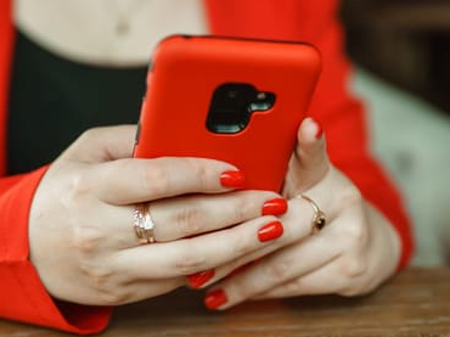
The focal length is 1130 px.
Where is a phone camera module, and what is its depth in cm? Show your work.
Position in the image: (236, 106)
Edge pixels: (207, 122), (273, 93)
Apparent size = sqrt((273 - 207)**2 + (122 - 93)**2) = 72 px
Actual size ~ 3.2 cm
Distance = focal length * actual size / apparent size = 1130 * 3.2 / 72 = 50.2 cm
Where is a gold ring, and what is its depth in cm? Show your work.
Position in the image: (144, 224)
Edge pixels: (140, 203), (147, 243)
Apparent size = sqrt((147 - 140)**2 + (243 - 203)**2) = 41 px
Actual size ~ 1.8 cm
Distance = focal length * actual size / apparent size = 1130 * 1.8 / 41 = 49.6 cm
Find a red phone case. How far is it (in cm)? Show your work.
Position in the image: (197, 86)
Edge pixels: (144, 106), (309, 99)
Apparent size = sqrt((309 - 144)**2 + (106 - 99)**2) = 165 px
Actual size ~ 7.2 cm
Distance = focal length * actual size / apparent size = 1130 * 7.2 / 165 = 49.3 cm
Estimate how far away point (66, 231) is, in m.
0.516
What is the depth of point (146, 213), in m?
0.506
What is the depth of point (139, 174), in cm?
48.9
